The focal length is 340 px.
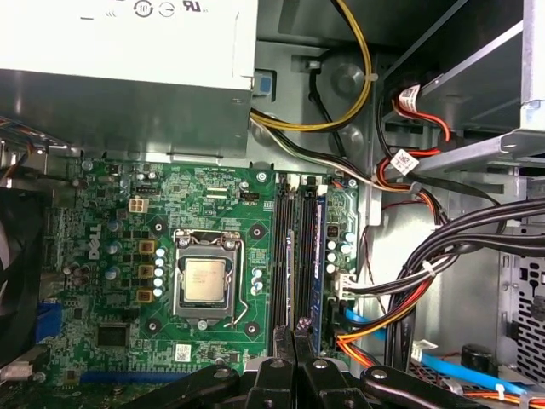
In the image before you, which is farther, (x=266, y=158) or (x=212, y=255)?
(x=266, y=158)

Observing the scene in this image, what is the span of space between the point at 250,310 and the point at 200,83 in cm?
18.9

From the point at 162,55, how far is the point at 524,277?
0.331m

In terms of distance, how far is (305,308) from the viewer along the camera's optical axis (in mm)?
261

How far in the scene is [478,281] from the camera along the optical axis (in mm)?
304

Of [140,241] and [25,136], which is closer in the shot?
[25,136]

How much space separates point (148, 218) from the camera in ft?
0.845

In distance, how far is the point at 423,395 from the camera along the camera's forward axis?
93 millimetres

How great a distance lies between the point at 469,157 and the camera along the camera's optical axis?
161 millimetres

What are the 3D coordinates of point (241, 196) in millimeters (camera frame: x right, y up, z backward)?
(-24, 9, -259)

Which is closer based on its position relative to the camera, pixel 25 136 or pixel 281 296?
pixel 25 136

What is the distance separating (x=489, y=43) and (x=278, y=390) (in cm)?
17.9

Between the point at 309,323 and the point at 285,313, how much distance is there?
2.3 cm

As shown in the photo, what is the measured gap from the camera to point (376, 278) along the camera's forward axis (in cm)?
28.8

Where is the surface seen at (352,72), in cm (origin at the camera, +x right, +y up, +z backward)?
(6.9, 11.6, -28.7)

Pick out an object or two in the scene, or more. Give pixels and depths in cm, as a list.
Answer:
- dark narrow memory stick [318,256]: 25.0 cm
- grey power supply [127,51]: 12.0 cm
- green motherboard [127,196]: 25.6 cm
- processor socket [205,281]: 25.5 cm

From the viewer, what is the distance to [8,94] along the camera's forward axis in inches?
5.56

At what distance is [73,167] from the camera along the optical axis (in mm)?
254
